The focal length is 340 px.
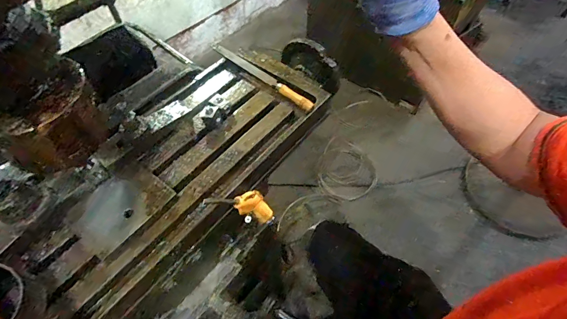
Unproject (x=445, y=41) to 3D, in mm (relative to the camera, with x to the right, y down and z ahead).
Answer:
(148, -107, 313)

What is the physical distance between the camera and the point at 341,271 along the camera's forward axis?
68.6 centimetres

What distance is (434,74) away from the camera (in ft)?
1.093

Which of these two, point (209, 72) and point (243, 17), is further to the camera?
point (243, 17)

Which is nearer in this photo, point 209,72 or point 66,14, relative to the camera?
point 66,14

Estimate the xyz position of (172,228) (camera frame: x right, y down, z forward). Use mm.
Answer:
(-163, 102, 505)

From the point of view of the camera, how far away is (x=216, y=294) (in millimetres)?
604

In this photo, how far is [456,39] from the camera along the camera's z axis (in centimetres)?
32.0

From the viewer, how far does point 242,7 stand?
7.157 feet

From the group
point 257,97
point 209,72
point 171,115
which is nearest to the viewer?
point 171,115

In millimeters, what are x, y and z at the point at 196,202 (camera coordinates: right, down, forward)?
(-133, 66, 524)

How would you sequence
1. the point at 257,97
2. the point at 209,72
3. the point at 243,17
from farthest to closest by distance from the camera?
the point at 243,17 > the point at 209,72 > the point at 257,97

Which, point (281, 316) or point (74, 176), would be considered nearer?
point (74, 176)

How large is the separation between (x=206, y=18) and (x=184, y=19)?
15.9 centimetres

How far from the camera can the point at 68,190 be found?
48.1 centimetres

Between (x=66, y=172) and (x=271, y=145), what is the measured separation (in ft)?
1.027

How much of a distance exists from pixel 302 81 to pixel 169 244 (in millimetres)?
385

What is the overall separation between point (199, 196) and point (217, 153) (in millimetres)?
83

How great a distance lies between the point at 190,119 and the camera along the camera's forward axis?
595 millimetres

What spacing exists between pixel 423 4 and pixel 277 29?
6.710 ft

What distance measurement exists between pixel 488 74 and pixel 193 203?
1.366 feet

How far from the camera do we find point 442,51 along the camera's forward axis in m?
0.317

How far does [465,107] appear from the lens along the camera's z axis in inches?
13.69
